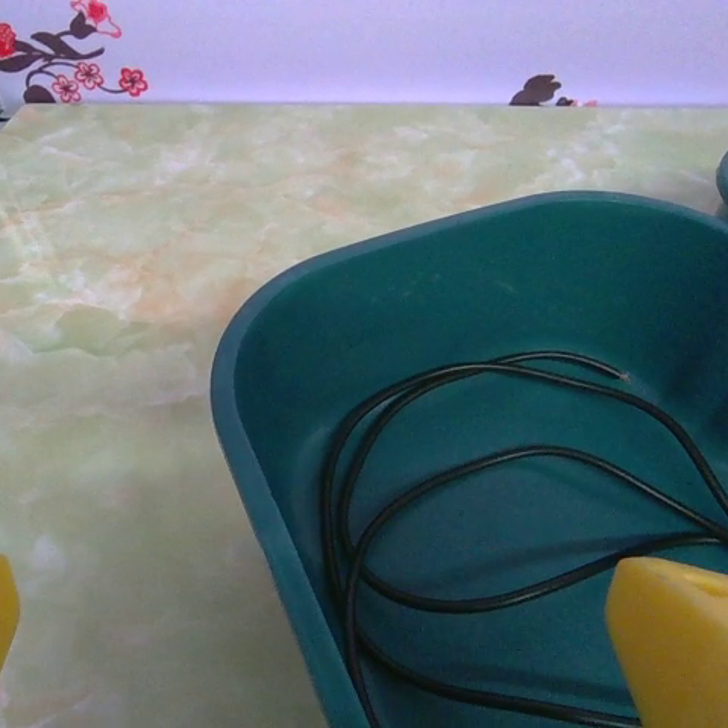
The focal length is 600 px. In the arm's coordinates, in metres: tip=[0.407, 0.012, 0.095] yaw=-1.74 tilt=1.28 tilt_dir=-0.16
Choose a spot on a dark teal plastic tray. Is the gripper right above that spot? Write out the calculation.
Dark teal plastic tray: pixel (648, 287)
Going straight down, the gripper lands at: (311, 583)
Error right in the picture ≈ 0.109 m
Error up in the picture ≈ 0.110 m
Picture right, in the arm's axes = (cos(yaw), sin(yaw)) = (cos(-1.74), sin(-1.74)) = (-0.168, -0.986)
Picture up, in the arm's axes = (-sin(yaw), cos(yaw)) = (0.986, -0.168)
Move = error right × picture right + error up × picture up = 0.109 × (-0.168, -0.986) + 0.110 × (0.986, -0.168) = (0.090, -0.126) m
New position = tip + move = (0.407, 0.012) + (0.090, -0.126) = (0.497, -0.114) m
Length of the move = √(0.090² + (-0.126)²) = 0.155 m
Lined up (within 0.02 m)? 0.155 ≥ 0.02, so no
